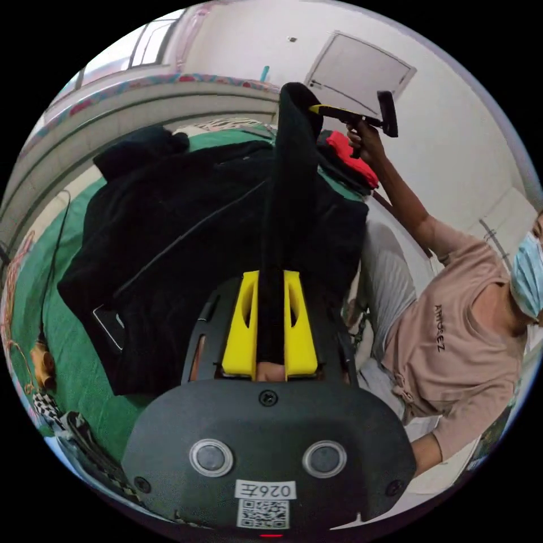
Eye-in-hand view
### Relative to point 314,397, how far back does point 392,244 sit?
My estimate is 36.8 cm.

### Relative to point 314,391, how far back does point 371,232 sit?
My estimate is 38.6 cm.

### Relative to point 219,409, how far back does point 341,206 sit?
My estimate is 39.6 cm.

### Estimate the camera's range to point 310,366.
Close to 6.3 cm.

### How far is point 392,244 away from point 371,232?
Somewhere around 7.8 cm.

